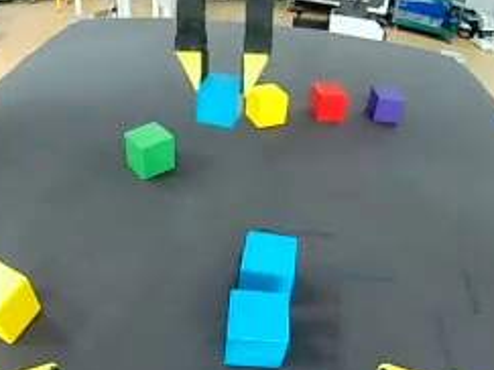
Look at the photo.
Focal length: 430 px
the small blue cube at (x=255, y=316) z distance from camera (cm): 21.1
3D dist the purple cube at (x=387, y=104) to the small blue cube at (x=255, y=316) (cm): 30.9
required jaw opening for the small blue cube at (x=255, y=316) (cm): 3.0
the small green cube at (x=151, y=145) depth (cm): 31.9
